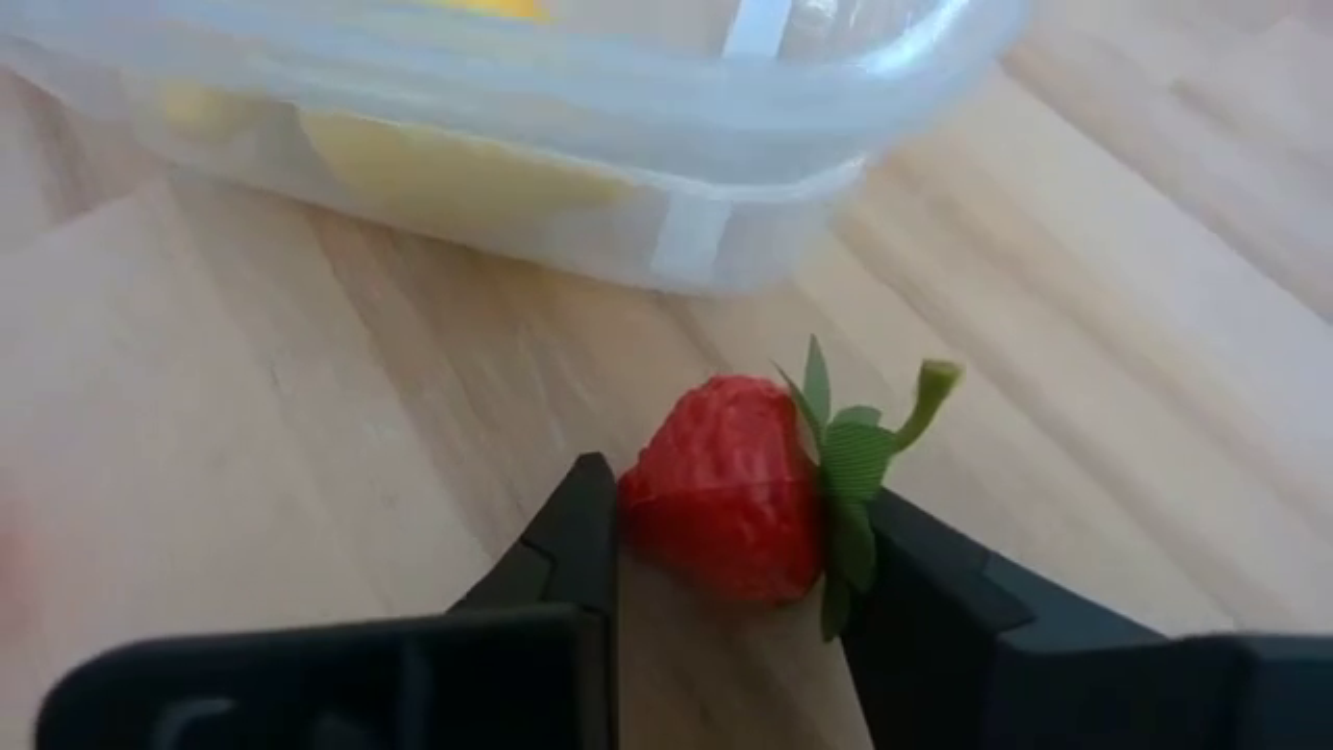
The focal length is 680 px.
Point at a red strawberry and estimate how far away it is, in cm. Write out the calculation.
Location: (719, 498)
Opposite edges: (720, 378), (720, 594)
Size in the image = 594 - 378 = 216 px
True size ≈ 3.1 cm
Depth = focal length × true size / size in the image = 680 × 3.1 / 216 = 9.8 cm
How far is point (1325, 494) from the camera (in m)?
0.11
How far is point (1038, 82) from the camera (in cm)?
14.4
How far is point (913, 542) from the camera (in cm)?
7.9
